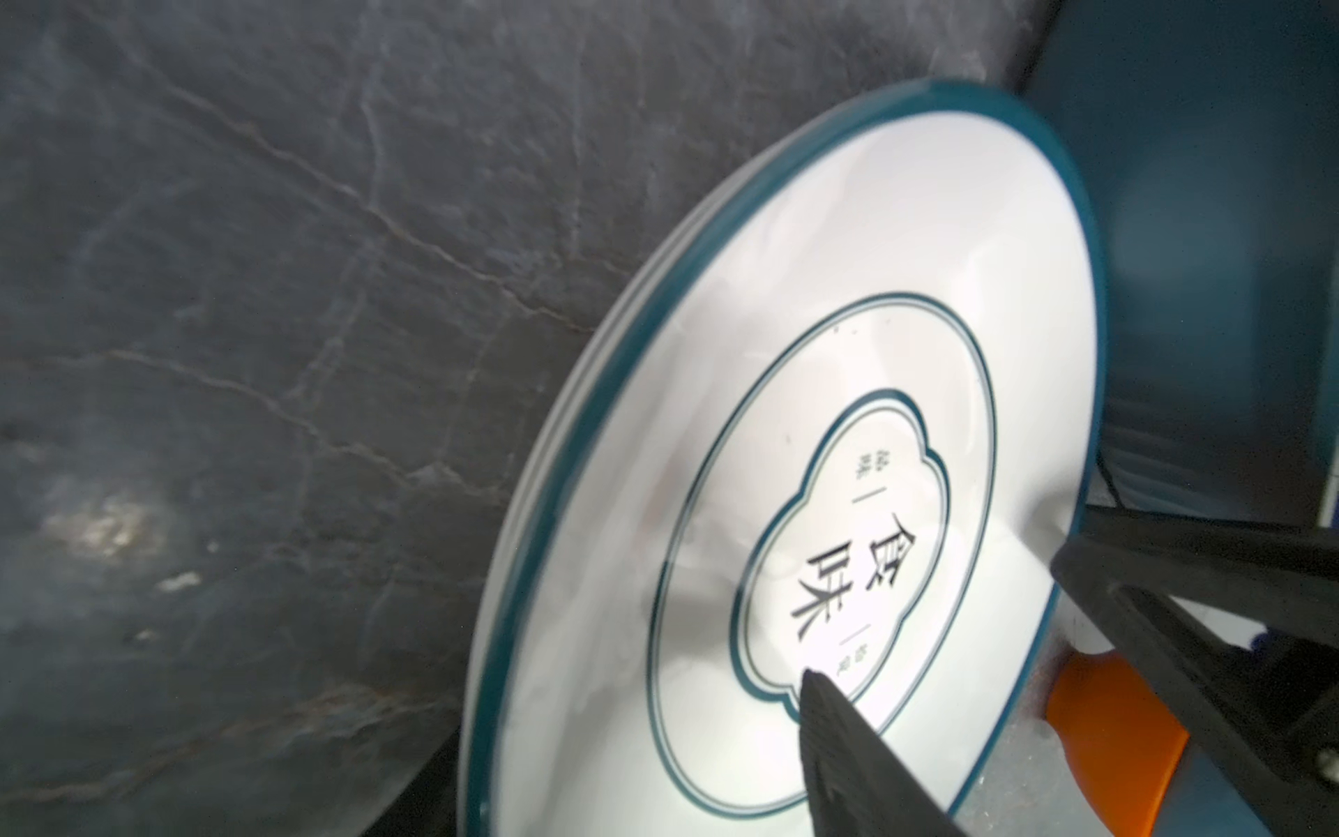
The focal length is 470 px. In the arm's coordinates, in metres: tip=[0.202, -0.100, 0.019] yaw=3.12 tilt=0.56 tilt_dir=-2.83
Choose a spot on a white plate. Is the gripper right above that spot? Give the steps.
White plate: pixel (802, 486)
Where the gripper would land: (660, 694)
Error right in the image ≈ 0.036 m
Error up in the image ≈ 0.034 m
Image right, in the arm's axes = (cos(yaw), sin(yaw)) = (cos(3.12), sin(3.12)) = (-1.000, 0.022)
Image up, in the arm's axes = (-sin(yaw), cos(yaw)) = (-0.022, -1.000)
Move = error right * image right + error up * image up = 0.036 * (-1.000, 0.022) + 0.034 * (-0.022, -1.000) = (-0.037, -0.033) m
Target = tip + move = (0.202, -0.100) + (-0.037, -0.033) = (0.165, -0.133) m
Length of the move = sqrt((-0.037)^2 + (-0.033)^2) = 0.050 m
Lined up (within 0.02 m)? 0.050 >= 0.02, so no
